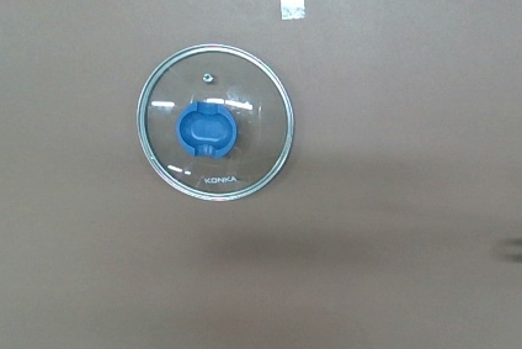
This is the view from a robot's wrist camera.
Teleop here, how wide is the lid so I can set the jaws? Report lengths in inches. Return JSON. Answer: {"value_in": 6.7}
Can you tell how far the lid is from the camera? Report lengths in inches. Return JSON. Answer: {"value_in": 19.3}
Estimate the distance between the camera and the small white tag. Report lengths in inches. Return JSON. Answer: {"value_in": 19.6}
